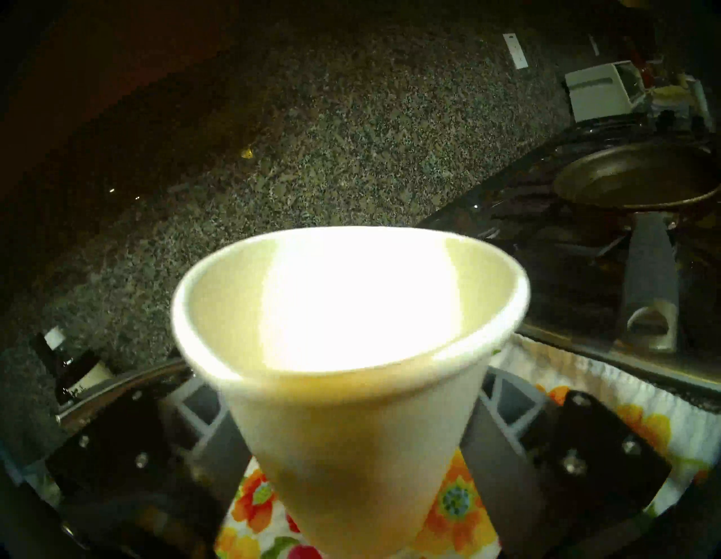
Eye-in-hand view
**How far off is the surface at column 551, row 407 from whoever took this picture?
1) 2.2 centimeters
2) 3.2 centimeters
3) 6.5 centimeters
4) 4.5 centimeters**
3

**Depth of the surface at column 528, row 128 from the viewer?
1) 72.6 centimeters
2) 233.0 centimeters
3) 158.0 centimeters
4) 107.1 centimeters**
1

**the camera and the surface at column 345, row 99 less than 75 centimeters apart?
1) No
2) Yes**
2

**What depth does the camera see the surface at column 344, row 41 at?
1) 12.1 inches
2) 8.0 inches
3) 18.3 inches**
3

